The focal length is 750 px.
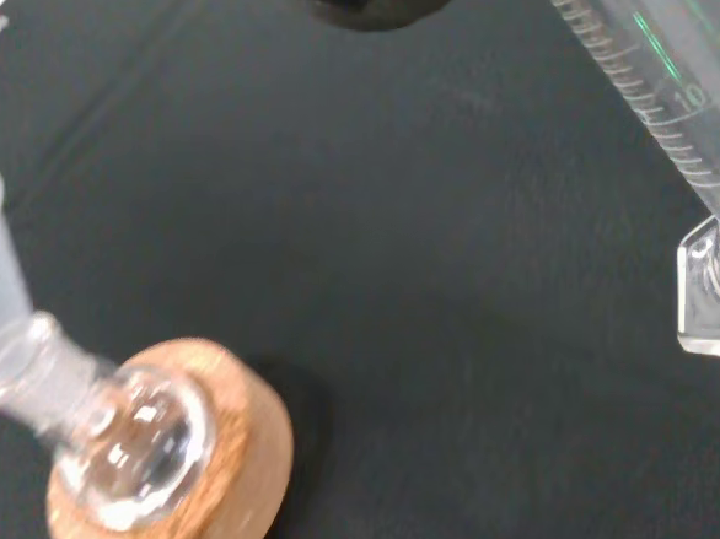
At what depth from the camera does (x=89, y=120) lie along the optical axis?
455 millimetres

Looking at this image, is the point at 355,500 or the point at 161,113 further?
the point at 161,113

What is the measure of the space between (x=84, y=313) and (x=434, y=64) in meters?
0.20

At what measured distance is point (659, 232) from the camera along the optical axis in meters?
0.25

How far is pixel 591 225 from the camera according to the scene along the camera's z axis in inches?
10.45

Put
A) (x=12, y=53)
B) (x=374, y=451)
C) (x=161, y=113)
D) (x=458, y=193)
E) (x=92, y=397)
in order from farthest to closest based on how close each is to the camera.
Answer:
1. (x=12, y=53)
2. (x=161, y=113)
3. (x=458, y=193)
4. (x=374, y=451)
5. (x=92, y=397)

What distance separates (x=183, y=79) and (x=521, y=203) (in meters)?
0.24

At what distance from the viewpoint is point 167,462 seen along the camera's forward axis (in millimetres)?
234

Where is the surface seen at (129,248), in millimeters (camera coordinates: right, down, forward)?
(-113, -10, 368)

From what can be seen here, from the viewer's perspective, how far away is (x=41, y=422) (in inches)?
8.65

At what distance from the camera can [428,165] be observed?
31.6cm

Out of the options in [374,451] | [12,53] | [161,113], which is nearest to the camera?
[374,451]

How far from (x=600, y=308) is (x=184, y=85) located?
28.6 cm

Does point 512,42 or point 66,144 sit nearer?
point 512,42

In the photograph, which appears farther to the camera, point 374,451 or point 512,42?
point 512,42

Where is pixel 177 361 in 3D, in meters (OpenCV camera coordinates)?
(-0.064, 0.032, 0.263)

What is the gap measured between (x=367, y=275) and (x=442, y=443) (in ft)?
0.26

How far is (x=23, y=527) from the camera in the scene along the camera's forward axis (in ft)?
0.97

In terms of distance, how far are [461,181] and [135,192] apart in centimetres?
18.3

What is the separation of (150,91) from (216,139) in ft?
0.27

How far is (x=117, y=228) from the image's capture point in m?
0.38

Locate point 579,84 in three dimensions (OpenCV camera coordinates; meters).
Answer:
(0.088, -0.075, 0.306)

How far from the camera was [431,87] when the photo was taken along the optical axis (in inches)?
13.48
